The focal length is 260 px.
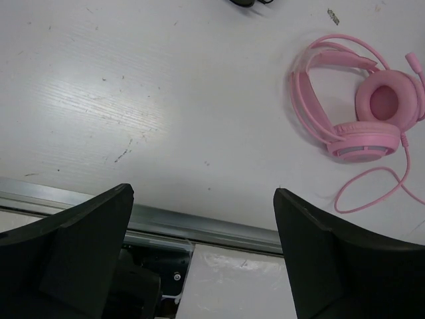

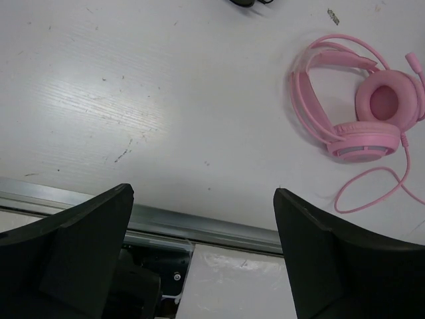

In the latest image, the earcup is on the right.
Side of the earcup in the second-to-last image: right.
